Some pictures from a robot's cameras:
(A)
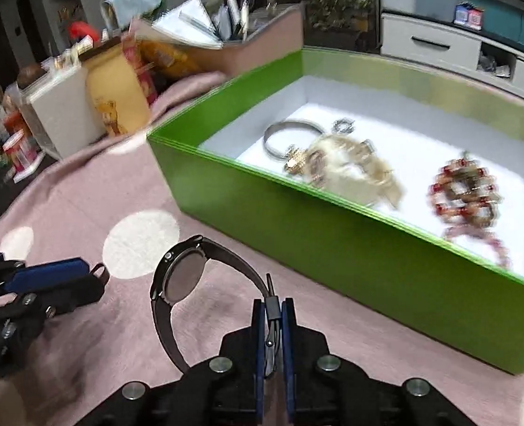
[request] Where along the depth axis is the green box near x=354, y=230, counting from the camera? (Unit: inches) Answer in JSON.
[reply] {"estimate_in": 4.5}
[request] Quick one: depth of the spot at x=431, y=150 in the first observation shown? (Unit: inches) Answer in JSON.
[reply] {"estimate_in": 9.4}
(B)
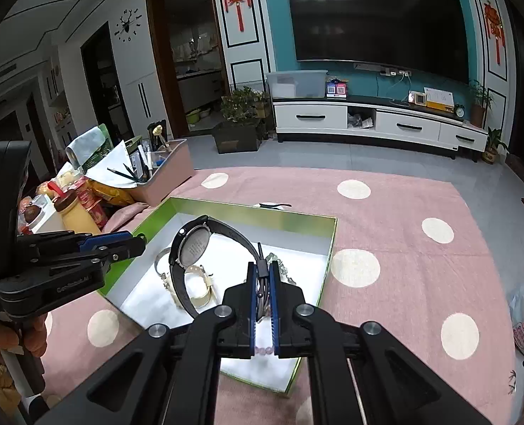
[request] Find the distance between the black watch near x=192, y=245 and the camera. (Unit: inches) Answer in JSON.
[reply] {"estimate_in": 5.4}
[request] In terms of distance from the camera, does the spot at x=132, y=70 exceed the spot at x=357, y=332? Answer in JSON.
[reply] {"estimate": true}
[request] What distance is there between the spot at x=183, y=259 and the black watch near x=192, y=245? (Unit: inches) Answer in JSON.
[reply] {"estimate_in": 0.4}
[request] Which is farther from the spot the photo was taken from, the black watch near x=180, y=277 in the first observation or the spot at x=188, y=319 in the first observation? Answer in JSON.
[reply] {"estimate": "spot at x=188, y=319 in the first observation"}
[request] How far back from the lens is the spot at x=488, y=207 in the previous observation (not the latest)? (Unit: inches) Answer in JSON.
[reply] {"estimate_in": 6.4}
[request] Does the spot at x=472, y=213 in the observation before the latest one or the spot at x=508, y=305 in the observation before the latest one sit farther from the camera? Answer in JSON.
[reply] {"estimate": "spot at x=472, y=213 in the observation before the latest one"}
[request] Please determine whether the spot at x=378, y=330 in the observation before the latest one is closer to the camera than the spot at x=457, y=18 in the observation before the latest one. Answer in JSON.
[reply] {"estimate": true}
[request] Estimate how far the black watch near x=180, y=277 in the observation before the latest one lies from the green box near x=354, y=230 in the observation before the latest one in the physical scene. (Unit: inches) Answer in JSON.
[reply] {"estimate_in": 3.4}
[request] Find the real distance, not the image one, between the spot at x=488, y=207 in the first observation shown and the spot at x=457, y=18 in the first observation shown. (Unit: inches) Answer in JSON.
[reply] {"estimate_in": 68.3}
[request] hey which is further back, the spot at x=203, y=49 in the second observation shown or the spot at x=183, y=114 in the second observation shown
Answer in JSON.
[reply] {"estimate": "spot at x=203, y=49 in the second observation shown"}
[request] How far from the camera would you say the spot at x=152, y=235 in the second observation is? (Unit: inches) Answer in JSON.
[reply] {"estimate_in": 12.9}
